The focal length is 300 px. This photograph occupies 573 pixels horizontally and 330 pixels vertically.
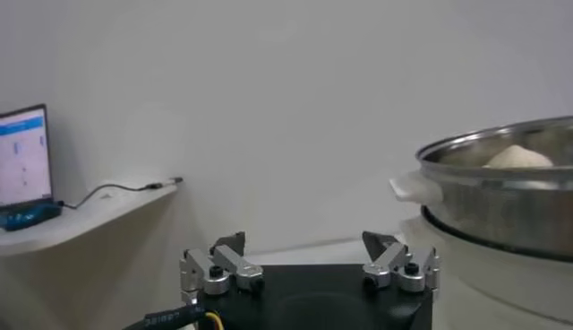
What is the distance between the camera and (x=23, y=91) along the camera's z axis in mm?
747

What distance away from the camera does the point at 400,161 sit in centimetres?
64.4

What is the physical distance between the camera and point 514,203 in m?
0.233

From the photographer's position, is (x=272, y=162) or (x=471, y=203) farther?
(x=272, y=162)

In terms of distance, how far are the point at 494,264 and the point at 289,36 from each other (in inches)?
21.81

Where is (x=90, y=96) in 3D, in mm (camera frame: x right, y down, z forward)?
(-493, -177, 723)

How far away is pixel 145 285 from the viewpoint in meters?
0.786

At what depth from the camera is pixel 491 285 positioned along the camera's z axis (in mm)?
276

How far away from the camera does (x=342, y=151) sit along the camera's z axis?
2.160 feet

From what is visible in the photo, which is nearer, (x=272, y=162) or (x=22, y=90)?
(x=272, y=162)

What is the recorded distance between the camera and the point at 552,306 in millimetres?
236

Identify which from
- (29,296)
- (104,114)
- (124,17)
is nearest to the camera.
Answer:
(124,17)

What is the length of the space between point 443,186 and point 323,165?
38.1 centimetres

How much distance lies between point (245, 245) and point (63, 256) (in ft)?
1.739

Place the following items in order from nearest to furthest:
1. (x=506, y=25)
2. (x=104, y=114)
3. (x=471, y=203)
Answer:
(x=471, y=203)
(x=506, y=25)
(x=104, y=114)

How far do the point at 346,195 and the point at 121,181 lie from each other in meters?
0.568

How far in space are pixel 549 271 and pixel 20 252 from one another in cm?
61.3

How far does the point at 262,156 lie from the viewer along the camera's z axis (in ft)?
2.251

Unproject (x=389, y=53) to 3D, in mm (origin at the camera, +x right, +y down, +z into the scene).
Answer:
(208, -236, 606)

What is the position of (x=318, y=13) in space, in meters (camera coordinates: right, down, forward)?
(0.061, -0.321, 0.613)

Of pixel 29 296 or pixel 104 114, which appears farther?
pixel 29 296

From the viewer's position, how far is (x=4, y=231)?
505 millimetres

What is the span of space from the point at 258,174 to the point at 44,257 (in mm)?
670
